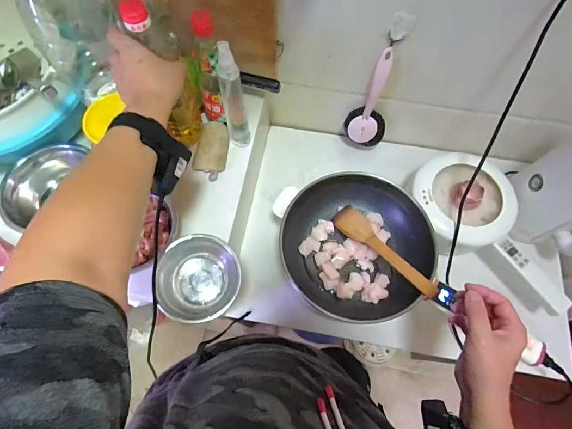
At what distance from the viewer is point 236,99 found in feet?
1.681

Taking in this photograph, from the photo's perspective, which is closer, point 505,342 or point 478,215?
point 505,342

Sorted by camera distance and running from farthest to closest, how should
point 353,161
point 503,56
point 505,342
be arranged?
1. point 353,161
2. point 503,56
3. point 505,342

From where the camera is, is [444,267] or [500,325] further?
[444,267]

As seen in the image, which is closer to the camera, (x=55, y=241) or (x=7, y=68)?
(x=55, y=241)

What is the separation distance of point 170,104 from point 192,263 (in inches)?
9.85

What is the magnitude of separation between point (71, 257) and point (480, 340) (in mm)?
429

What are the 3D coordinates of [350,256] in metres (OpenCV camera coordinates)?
(0.126, 0.081, 0.627)

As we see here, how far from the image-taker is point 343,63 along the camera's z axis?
23.58 inches

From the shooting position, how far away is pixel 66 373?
6.95 inches

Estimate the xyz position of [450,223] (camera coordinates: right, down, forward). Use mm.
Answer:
(304, 16, 599)

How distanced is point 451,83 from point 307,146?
31.8 centimetres

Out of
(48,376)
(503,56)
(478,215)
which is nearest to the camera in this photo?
(48,376)

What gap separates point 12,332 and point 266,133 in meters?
0.671

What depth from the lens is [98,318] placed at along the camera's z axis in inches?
8.56

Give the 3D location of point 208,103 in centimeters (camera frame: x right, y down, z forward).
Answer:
(-14.1, -20.1, 57.8)

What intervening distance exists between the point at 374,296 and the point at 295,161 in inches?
13.91

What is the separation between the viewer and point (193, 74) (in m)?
0.551

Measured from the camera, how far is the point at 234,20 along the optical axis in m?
0.546

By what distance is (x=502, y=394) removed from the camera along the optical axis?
1.204 feet

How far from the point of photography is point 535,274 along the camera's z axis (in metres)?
0.585

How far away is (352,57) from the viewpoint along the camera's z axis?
23.26 inches

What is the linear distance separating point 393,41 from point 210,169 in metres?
0.381
